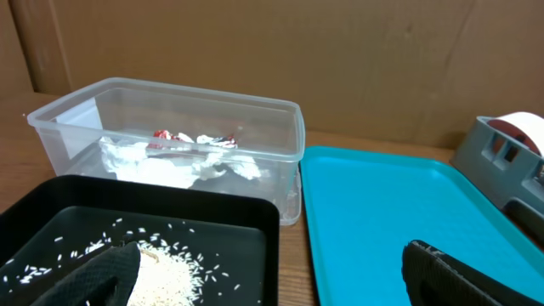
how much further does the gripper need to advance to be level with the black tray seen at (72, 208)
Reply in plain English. The black tray seen at (72, 208) lies ahead of the gripper tips, along the gripper axis, by 0.196m.
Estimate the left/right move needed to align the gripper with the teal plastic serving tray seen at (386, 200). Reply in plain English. To line the gripper up with the teal plastic serving tray seen at (386, 200), it needs to move 0.178m right.
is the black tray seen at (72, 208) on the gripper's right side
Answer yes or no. no
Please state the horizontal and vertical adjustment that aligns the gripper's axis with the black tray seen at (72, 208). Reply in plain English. To line the gripper up with the black tray seen at (72, 208) in its own frame, it should move 0.243m left and 0.132m down.
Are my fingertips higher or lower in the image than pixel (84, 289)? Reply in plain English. In the image, the fingertips appear higher than pixel (84, 289).
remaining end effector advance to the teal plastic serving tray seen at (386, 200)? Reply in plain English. The fingertips would come level with the teal plastic serving tray seen at (386, 200) after a forward move of 0.289m.
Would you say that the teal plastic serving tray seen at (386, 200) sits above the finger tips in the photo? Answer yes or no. Yes.
